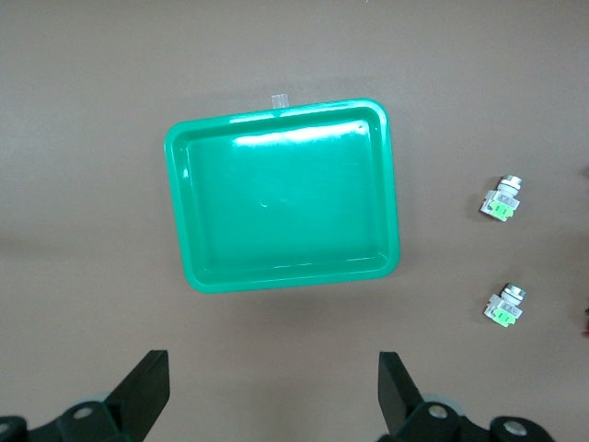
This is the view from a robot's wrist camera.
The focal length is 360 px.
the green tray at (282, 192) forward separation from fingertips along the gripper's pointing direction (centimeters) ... 40
